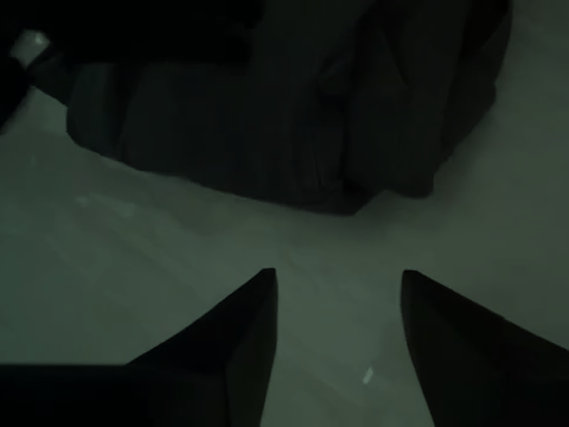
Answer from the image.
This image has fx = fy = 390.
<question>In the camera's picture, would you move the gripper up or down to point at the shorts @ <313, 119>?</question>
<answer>up</answer>
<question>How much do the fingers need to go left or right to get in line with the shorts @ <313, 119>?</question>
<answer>left: 0.006 m</answer>
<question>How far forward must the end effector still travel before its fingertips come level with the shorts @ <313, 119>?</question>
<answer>0.087 m</answer>
